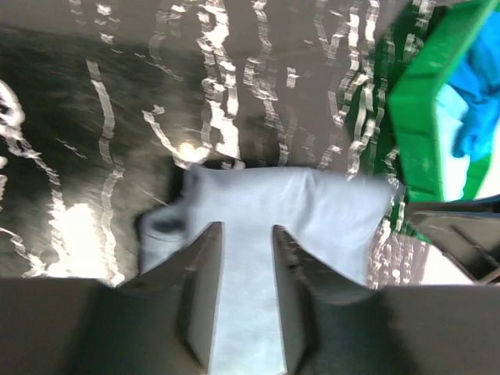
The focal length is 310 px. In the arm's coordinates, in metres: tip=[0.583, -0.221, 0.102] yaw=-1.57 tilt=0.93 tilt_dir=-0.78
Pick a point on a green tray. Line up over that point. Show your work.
Green tray: pixel (412, 98)
Going straight down, the gripper lands at: (164, 194)
Offset right in the picture ≈ 0.302 m
Offset up in the picture ≈ 0.074 m
Picture right, in the arm's axes = (cos(yaw), sin(yaw)) = (cos(-1.57), sin(-1.57)) = (0.001, -1.000)
Picture up, in the arm's axes = (-sin(yaw), cos(yaw)) = (1.000, 0.001)
Move = offset right × picture right + offset up × picture up = 0.302 × (0.001, -1.000) + 0.074 × (1.000, 0.001) = (0.074, -0.302) m
Goal = tip + move = (0.583, -0.221) + (0.074, -0.302) = (0.657, -0.523) m
Distance to move = √(0.074² + (-0.302)²) = 0.311 m
Lined up already (within 0.02 m)? 0.311 ≥ 0.02, so no
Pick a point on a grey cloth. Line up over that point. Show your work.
Grey cloth: pixel (332, 214)
Going straight down, the gripper lands at: (164, 194)
Offset right in the picture ≈ 0.158 m
Offset up in the picture ≈ -0.041 m
Picture right, in the arm's axes = (cos(yaw), sin(yaw)) = (cos(-1.57), sin(-1.57)) = (0.001, -1.000)
Picture up, in the arm's axes = (-sin(yaw), cos(yaw)) = (1.000, 0.001)
Move = offset right × picture right + offset up × picture up = 0.158 × (0.001, -1.000) + (-0.041) × (1.000, 0.001) = (-0.041, -0.158) m
Goal = tip + move = (0.583, -0.221) + (-0.041, -0.158) = (0.542, -0.379) m
Distance to move = √((-0.041)² + (-0.158)²) = 0.163 m
Lined up already (within 0.02 m)? 0.163 ≥ 0.02, so no
